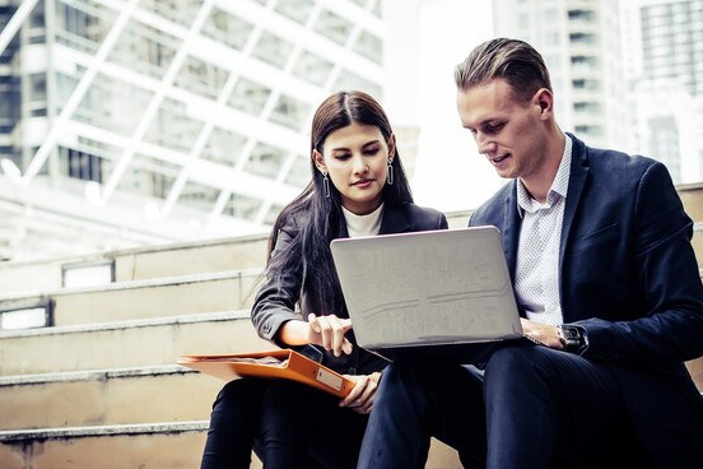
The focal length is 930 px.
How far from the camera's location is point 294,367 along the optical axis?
2079 millimetres

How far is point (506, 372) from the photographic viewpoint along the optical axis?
1.71 m

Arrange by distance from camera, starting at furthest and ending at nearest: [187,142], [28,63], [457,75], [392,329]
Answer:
[187,142] > [28,63] > [457,75] > [392,329]

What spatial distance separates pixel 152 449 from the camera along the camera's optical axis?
3.12 m

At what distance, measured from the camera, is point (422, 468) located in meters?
1.91

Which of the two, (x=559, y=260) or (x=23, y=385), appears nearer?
(x=559, y=260)

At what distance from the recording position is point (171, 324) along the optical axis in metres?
3.69

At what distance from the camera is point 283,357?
2192mm

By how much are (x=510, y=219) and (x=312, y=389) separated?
0.62m

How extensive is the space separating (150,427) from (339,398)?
113 centimetres

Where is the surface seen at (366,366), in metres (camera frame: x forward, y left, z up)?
(2.45, -0.04, -0.35)

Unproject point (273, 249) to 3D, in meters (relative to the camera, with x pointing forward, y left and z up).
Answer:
(2.73, 0.23, -0.04)

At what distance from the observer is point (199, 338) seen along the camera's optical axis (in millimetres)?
3619

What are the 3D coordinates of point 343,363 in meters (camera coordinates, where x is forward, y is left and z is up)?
(2.45, 0.02, -0.34)

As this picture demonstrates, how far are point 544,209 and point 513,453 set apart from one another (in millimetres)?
714

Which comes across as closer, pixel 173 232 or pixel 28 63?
pixel 173 232

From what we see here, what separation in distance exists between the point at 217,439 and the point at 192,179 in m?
35.0

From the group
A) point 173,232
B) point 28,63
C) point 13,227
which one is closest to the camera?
point 13,227

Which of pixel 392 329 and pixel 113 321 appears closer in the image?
pixel 392 329

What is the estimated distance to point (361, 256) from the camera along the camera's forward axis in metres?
1.77

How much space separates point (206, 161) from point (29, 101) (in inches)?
347

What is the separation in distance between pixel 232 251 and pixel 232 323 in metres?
1.00

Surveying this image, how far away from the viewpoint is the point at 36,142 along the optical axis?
2996cm
